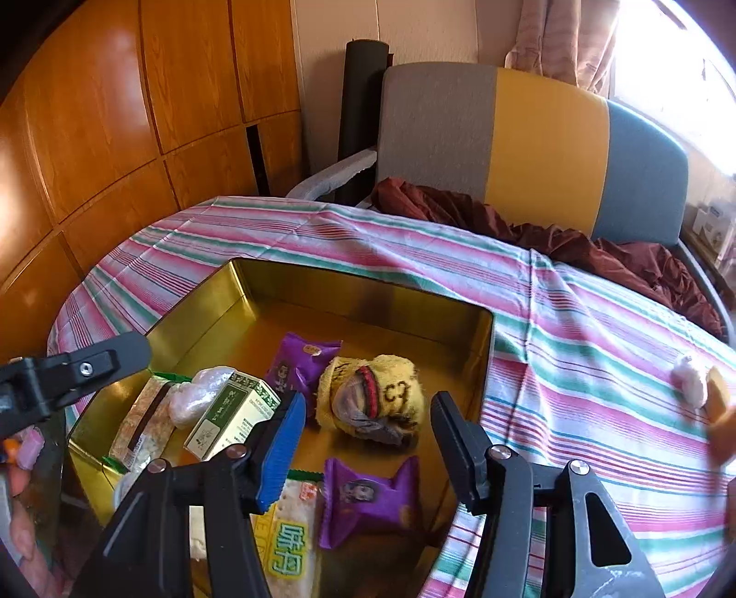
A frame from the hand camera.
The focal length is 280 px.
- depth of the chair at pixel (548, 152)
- I'd say 58.8 cm.
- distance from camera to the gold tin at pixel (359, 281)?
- It's 23.8 cm away.
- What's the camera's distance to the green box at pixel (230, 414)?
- Roughly 16.0 cm.
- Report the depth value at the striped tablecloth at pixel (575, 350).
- Close to 22.5 cm.
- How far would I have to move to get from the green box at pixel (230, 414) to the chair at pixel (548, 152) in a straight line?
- My estimate is 92.9 cm.
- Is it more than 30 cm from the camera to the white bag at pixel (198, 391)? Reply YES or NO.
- NO
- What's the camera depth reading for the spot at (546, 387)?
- Approximately 20.3 cm.
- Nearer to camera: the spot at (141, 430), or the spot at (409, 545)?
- Pretty sure it's the spot at (409, 545).
